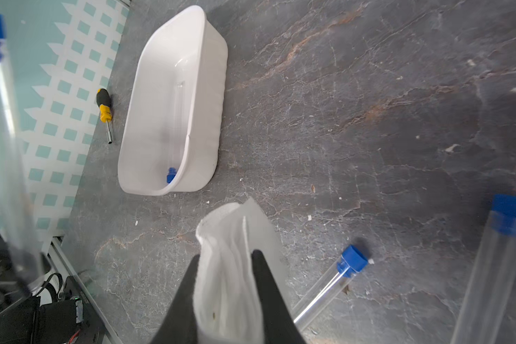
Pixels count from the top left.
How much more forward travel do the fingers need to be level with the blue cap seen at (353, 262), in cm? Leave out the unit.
6.1
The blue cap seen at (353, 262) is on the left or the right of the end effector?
right
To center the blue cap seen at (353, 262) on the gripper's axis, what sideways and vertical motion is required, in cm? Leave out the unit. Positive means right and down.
[10.0, 7.3]
